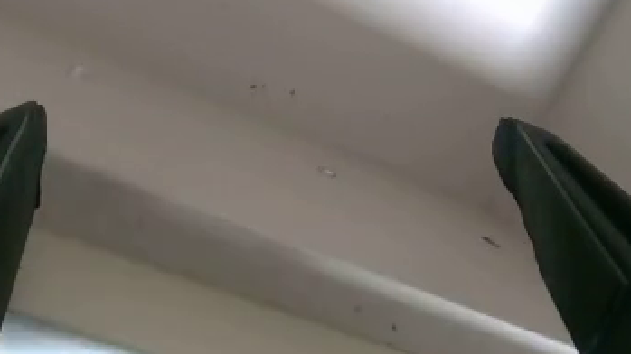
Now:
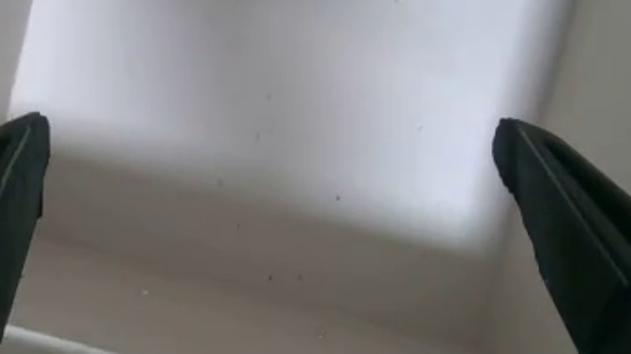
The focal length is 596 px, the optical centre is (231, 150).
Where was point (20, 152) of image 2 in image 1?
on the gripper
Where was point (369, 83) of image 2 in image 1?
out of view
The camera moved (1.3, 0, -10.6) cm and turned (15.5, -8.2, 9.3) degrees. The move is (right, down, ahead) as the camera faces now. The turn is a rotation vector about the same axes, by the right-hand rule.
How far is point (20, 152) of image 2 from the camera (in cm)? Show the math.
Same point in image 1: it moves with the camera, so can't triangulate
Depth ≈ 12.0 cm
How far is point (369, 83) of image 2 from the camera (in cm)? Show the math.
Same point in image 1: out of view, so can't triangulate
Depth ≈ 37.3 cm
